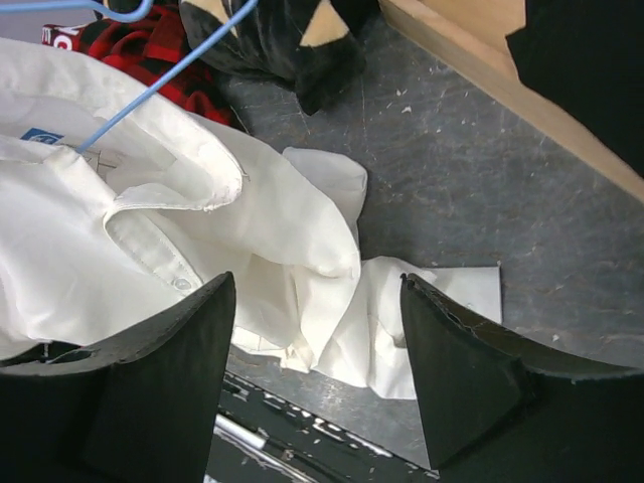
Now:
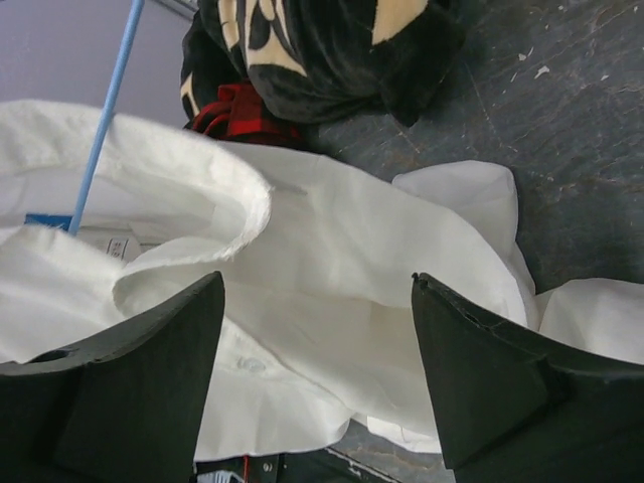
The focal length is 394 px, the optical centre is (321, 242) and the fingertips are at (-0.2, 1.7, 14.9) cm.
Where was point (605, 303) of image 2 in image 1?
[393, 273]
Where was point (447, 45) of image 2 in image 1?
[352, 69]
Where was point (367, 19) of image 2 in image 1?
[301, 25]
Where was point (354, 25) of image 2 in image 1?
[290, 24]
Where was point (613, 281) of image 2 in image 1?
[401, 260]
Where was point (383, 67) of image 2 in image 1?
[303, 66]
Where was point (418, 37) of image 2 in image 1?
[333, 54]
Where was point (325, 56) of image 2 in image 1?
[259, 33]
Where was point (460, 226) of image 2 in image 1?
[334, 212]
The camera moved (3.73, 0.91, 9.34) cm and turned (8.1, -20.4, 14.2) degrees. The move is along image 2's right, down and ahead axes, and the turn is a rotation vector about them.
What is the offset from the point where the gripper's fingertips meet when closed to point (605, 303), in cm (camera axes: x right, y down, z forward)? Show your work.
In image 1: (393, 273)
Lens distortion: small, but the point shifts too little to triangulate reliably
Depth by eye ≈ 22.4 cm
Right of the camera ≈ 16.3 cm
Down from the camera ≈ 3.5 cm
Offset = (right, down, depth) - fingertips = (16.3, 3.5, 22.4) - (-0.2, 1.7, 14.9) = (16.5, 1.8, 7.5) cm
Between the fingers? no
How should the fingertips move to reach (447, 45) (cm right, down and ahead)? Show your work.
In image 1: (352, 69)
Lens distortion: small
Without the rotation = (352, 69) rotated by (-8.1, 20.4, -14.2) degrees = (457, 102)
Parallax in y = 102 - 45 = 57 px
Pixels from centre = 102 - 242 = -140 px
Depth = (focal length × move down - pixels from centre × move ahead) / parallax = (394 × 0.91 - (-140) × 9.34) / 57 = (358.54 - (-1307.6)) / 57 = 1666.14 / 57 = 29.2 cm
Right of the camera ≈ 9.4 cm
Down from the camera ≈ -14.7 cm
Offset = (right, down, depth) - fingertips = (9.4, -14.7, 29.2) - (-0.2, 1.7, 14.9) = (9.6, -16.4, 14.3) cm
Between the fingers? no
